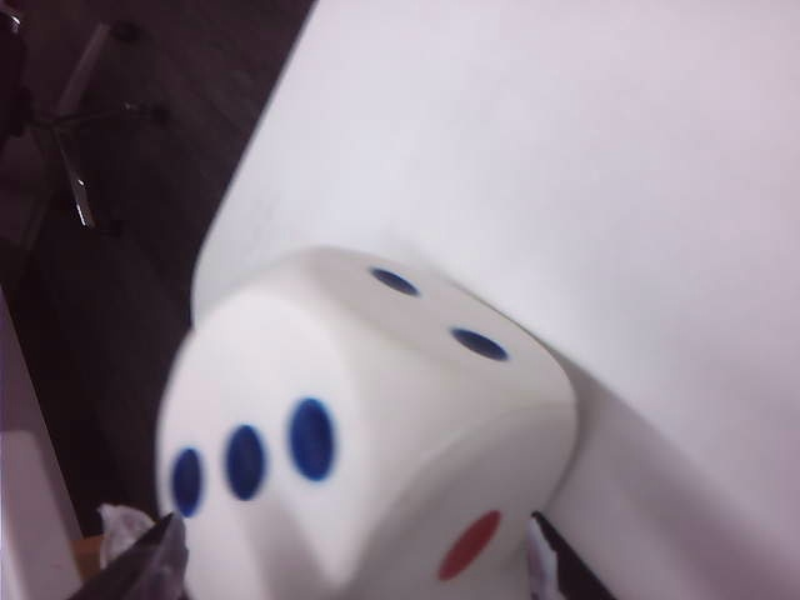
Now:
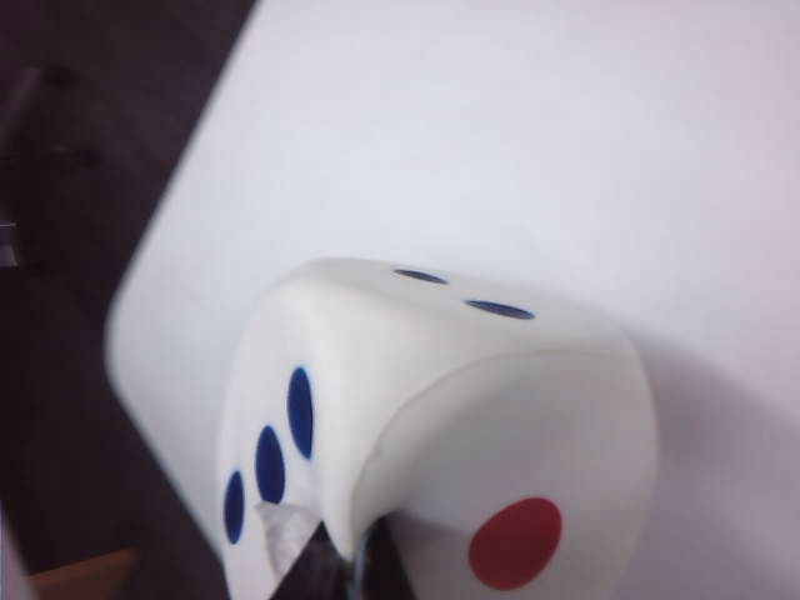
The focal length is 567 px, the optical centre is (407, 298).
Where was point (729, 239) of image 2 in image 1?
out of view
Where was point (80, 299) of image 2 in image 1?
[149, 261]
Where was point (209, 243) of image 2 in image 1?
[314, 179]
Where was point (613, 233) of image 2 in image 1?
out of view
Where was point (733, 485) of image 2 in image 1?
out of view
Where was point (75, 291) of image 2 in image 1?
[145, 253]
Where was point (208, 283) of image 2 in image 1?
[312, 233]
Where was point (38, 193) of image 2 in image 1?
[108, 153]
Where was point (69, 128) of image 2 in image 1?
[139, 86]
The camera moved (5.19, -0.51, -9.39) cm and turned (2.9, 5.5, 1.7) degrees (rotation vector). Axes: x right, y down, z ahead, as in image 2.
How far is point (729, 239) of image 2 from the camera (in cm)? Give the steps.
In image 1: out of view, so can't triangulate
Depth by eye: about 18.4 cm
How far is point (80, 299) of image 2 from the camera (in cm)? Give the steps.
In image 1: (149, 261)
Lens distortion: small
Corrected for the turn = (149, 261) rotated by (-2.9, -5.5, -1.7) degrees = (80, 297)
Shift in y = 297 - 299 = -2 px, too small to triangulate
Depth by eye: about 168.0 cm
